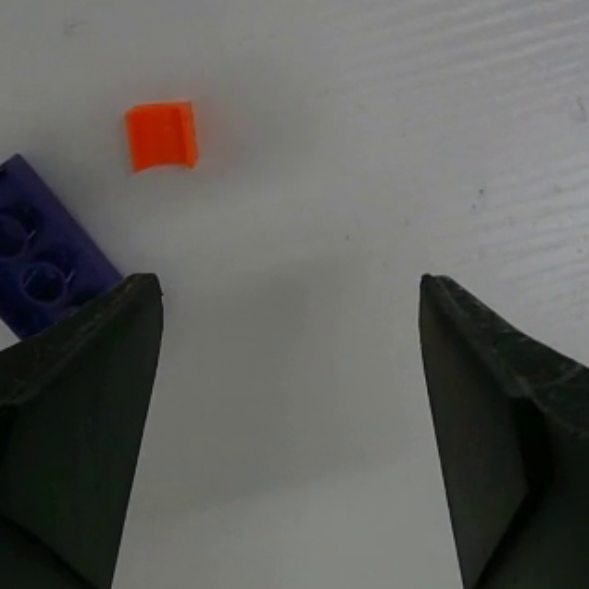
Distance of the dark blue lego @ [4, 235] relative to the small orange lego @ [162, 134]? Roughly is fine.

0.05 m

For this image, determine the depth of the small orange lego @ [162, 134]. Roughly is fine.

0.19 m

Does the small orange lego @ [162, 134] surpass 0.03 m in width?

no

